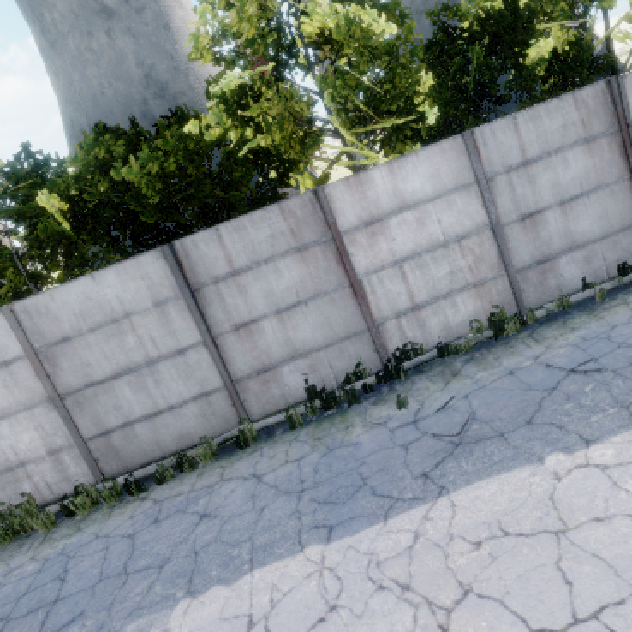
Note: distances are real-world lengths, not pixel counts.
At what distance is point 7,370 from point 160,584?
5.20m

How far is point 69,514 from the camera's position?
10294 millimetres

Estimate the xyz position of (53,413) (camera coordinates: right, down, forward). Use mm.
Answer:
(-4680, 1719, 10706)

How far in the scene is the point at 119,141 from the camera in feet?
40.0

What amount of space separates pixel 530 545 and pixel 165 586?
4570 mm

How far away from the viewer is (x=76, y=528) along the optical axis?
9883mm

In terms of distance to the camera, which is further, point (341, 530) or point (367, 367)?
point (367, 367)

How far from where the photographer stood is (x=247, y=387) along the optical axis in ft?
35.3

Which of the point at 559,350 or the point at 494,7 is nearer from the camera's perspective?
the point at 559,350

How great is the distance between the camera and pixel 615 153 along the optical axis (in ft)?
31.9

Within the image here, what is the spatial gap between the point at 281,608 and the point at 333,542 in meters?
0.94

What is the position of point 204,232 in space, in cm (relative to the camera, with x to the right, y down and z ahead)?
(-195, -155, 1009)

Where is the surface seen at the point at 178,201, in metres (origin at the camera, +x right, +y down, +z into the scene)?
(-3.03, -2.65, 12.68)

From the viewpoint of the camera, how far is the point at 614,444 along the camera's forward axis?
6.22m

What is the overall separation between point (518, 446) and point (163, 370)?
651 centimetres

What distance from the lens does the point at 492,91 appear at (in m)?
12.7

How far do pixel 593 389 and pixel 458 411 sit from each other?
77.2 inches

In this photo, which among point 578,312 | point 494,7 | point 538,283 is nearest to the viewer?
point 578,312

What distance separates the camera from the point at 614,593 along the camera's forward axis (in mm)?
4624

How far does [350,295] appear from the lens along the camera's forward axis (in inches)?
409

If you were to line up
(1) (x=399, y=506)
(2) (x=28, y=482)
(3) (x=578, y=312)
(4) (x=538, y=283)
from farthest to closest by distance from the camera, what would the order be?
(2) (x=28, y=482)
(4) (x=538, y=283)
(3) (x=578, y=312)
(1) (x=399, y=506)

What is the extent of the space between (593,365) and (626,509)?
9.66ft

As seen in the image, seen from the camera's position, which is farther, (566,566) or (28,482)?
(28,482)
